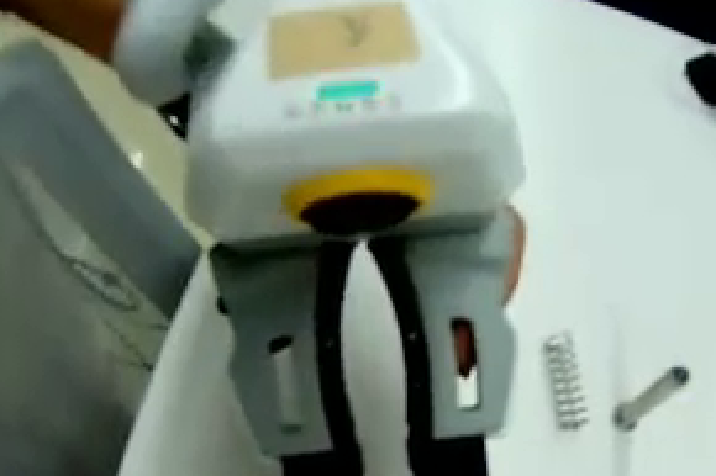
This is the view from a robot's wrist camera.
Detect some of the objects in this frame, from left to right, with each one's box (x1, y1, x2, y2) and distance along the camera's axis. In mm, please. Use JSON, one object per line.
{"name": "metal spring", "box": [543, 333, 588, 429], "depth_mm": 276}
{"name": "metal pin", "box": [612, 365, 689, 432], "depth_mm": 253}

